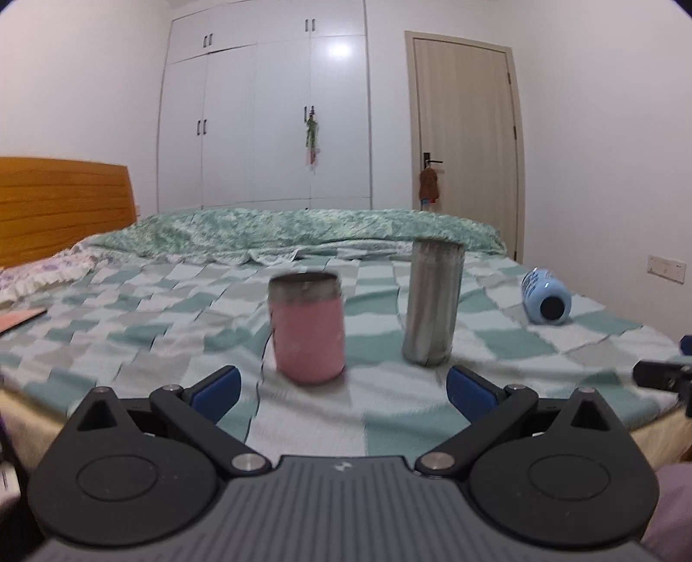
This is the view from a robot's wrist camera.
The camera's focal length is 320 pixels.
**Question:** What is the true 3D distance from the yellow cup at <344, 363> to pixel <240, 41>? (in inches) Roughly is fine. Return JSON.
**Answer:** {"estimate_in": null}

**Question:** Locate a short pink cup and estimate the distance from the camera (inches). Return JSON.
**Answer:** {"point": [308, 327], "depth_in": 13}

**Question:** Give me the depth of pixel <533, 314>. (in inches) Roughly is fine. Return JSON.
**Answer:** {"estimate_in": 19}

**Question:** Find the depth of the tall steel cup. (in inches) Roughly is fine. Return JSON.
**Answer:** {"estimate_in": 14}

